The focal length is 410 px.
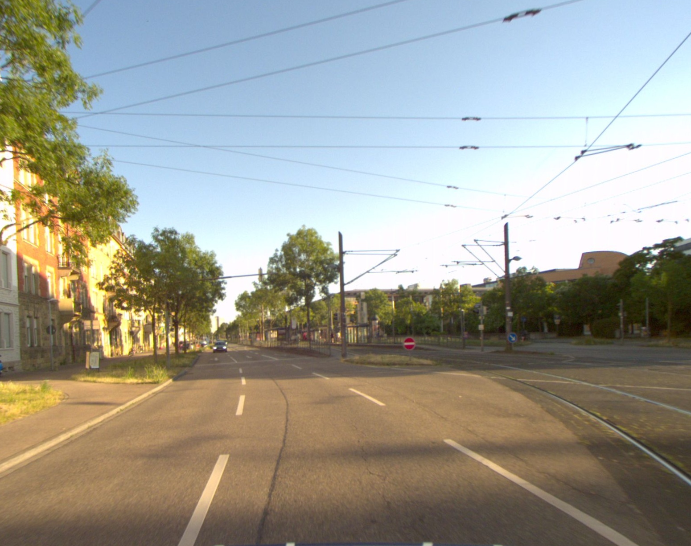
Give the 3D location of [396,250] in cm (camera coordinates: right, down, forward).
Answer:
(316, -135, 2873)

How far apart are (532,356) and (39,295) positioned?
101 ft

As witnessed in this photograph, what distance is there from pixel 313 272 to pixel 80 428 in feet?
91.9

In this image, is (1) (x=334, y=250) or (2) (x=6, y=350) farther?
(1) (x=334, y=250)

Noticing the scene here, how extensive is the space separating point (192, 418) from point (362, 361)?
13.6m

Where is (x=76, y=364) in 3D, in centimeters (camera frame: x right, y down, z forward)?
(-2125, 699, 2859)

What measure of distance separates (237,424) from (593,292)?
4789 cm

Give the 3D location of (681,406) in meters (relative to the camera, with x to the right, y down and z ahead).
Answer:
(6.12, 2.53, 8.15)

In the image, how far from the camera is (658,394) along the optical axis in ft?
31.1

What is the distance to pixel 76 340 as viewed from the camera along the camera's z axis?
32.5 metres

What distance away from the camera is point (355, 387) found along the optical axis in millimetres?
11852

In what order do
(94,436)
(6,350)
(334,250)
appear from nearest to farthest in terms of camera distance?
1. (94,436)
2. (6,350)
3. (334,250)

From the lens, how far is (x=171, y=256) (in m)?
20.5

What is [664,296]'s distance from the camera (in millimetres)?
33592

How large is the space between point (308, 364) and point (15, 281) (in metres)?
18.6

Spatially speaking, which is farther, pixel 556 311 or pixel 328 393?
pixel 556 311

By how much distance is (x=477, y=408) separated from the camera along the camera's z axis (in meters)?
8.21

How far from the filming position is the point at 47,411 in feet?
28.5

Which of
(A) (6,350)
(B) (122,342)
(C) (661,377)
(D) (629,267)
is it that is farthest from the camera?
(B) (122,342)

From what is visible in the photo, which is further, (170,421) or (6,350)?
(6,350)

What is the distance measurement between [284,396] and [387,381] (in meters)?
3.87

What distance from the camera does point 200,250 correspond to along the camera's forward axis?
117 ft

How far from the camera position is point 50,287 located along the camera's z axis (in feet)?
92.2
